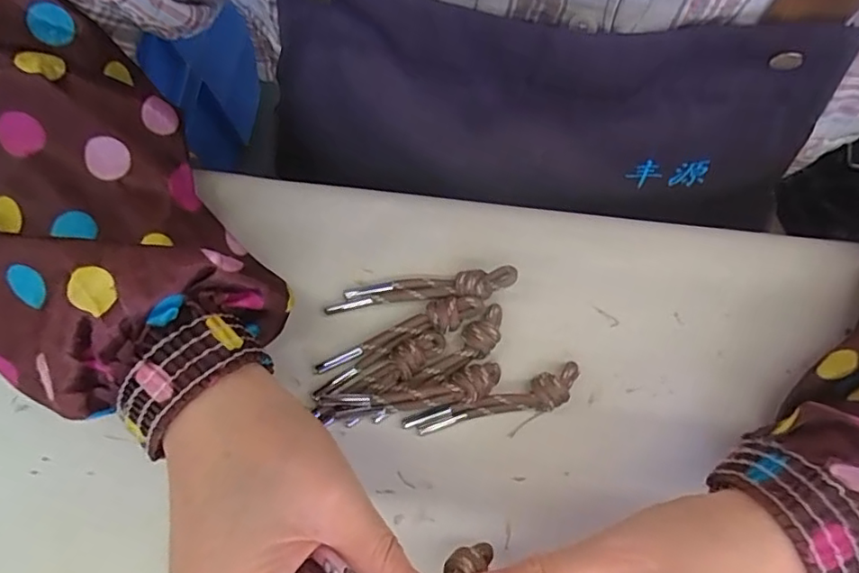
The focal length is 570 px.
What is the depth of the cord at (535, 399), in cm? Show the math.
Opposite edges: (406, 428), (578, 368)
Actual size ≈ 8.7 cm
Size in the image = √((578 - 406)² + (428 - 368)²) = 182 px
Depth = focal length · actual size / size in the image = 570 · 8.7 / 182 = 27.2 cm
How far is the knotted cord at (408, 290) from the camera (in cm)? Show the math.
Opposite edges: (329, 305), (512, 285)
Actual size ≈ 8.9 cm
Size in the image = √((512 - 329)² + (305 - 285)²) = 184 px
Depth = focal length · actual size / size in the image = 570 · 8.9 / 184 = 27.6 cm
